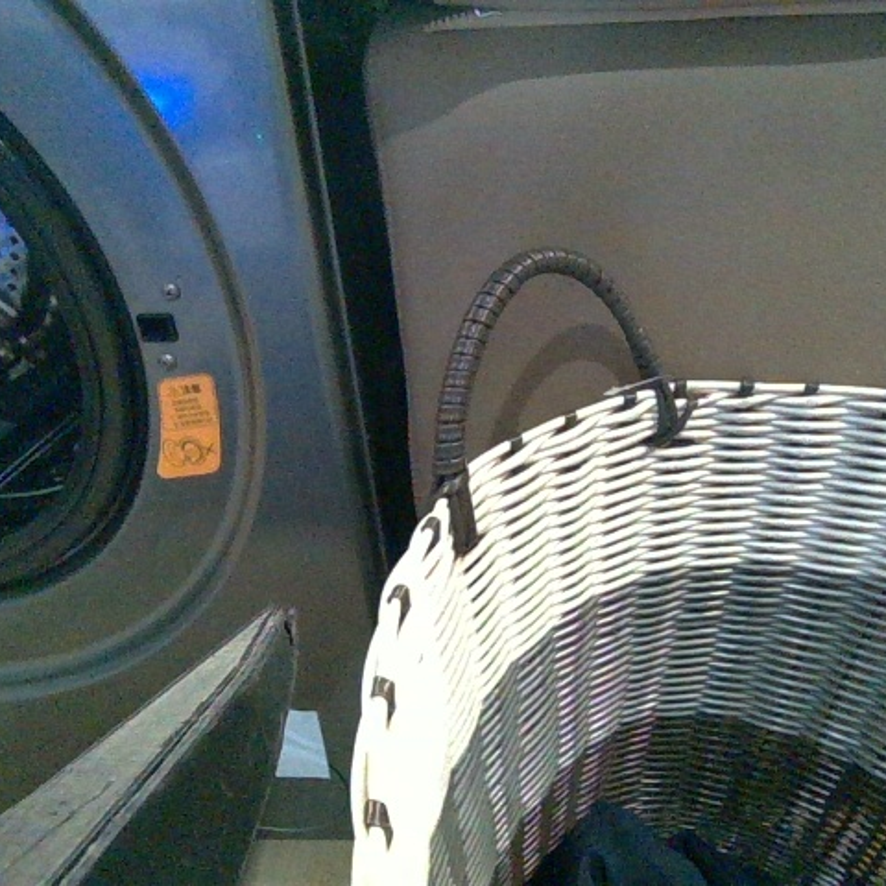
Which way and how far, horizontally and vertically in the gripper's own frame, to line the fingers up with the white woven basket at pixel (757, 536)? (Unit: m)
The alignment correction needed for the white woven basket at pixel (757, 536) in the end effector's frame is 0.128 m to the right and 0.182 m down.

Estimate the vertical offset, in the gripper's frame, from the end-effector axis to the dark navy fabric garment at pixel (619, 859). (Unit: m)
The TCP, moving up or down in the end effector's frame to center on the dark navy fabric garment at pixel (619, 859), needs to go 0.365 m down.

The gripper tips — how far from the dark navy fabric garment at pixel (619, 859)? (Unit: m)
About 0.412 m from the dark navy fabric garment at pixel (619, 859).

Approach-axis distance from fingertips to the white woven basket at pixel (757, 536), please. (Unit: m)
0.263 m forward.

